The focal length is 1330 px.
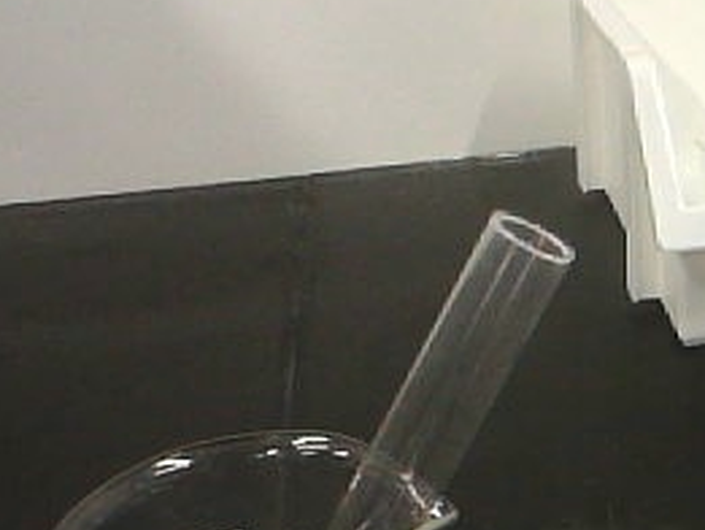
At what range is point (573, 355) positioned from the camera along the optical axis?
20.59 inches

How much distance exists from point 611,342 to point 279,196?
0.261 m

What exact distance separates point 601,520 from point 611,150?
24.9 centimetres

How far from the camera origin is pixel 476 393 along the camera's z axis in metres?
0.263

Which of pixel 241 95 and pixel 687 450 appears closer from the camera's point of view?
pixel 687 450

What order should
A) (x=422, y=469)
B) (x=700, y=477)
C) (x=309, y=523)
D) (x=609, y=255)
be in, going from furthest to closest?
(x=609, y=255)
(x=700, y=477)
(x=309, y=523)
(x=422, y=469)

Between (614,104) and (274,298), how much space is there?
0.580 feet

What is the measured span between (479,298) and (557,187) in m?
0.452

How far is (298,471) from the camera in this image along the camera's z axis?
30.3cm

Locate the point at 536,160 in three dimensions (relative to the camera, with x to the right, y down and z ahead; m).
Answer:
(0.104, -0.058, 0.743)

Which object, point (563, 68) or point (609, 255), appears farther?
point (563, 68)

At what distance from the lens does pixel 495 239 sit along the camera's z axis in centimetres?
25.5

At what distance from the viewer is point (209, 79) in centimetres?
74.8

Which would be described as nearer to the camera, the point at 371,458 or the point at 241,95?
the point at 371,458

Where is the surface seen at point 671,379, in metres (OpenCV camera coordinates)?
(0.122, 0.044, 0.495)

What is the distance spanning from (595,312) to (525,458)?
0.117m

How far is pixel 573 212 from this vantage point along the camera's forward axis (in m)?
0.661

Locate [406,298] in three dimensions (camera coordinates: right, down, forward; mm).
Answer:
(25, 16, 593)

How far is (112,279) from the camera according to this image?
0.650 m

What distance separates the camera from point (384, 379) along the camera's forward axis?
525 millimetres

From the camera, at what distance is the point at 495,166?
741 millimetres

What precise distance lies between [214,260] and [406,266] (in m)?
0.097

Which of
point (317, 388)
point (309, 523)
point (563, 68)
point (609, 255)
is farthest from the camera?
point (563, 68)
